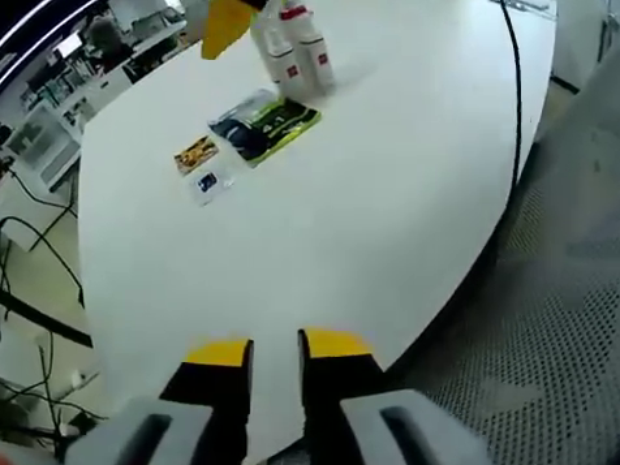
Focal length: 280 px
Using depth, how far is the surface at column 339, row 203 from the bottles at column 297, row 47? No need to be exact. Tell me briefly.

I'd say 23cm.

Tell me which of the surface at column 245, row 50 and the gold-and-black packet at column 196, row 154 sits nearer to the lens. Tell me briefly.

The gold-and-black packet at column 196, row 154, I think.

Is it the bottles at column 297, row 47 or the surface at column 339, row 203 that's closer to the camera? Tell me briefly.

Closer: the surface at column 339, row 203

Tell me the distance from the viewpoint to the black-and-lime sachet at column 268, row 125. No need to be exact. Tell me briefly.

35cm, roughly.

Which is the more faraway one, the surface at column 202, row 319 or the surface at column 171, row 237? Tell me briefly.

That would be the surface at column 171, row 237.

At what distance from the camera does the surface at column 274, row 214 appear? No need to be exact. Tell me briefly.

It's roughly 27cm from the lens.

